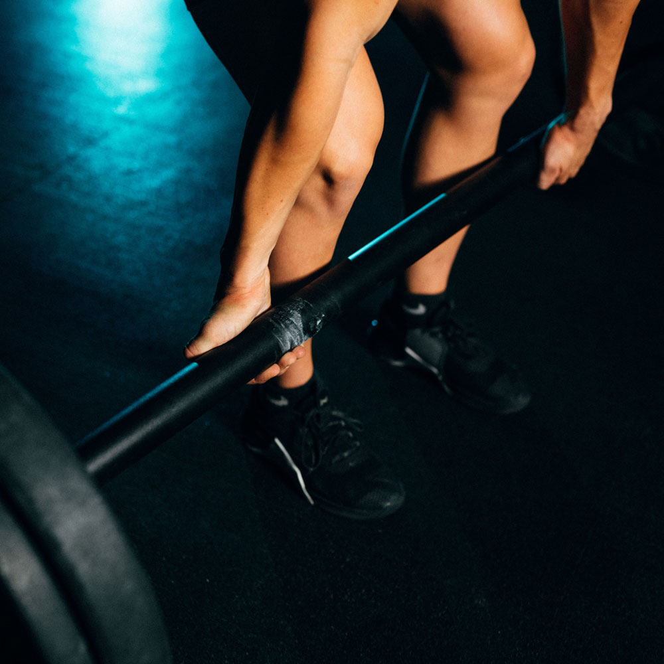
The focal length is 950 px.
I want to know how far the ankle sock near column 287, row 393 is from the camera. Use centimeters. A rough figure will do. About 134 cm
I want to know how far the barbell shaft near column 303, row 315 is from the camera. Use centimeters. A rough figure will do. About 110 cm
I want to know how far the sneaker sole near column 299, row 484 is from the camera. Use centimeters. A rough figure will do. About 133 cm
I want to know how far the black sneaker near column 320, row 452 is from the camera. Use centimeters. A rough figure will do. About 134 cm
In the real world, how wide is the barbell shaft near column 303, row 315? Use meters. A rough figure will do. About 0.05 m
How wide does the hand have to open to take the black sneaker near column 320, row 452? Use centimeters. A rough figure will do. About 12 cm
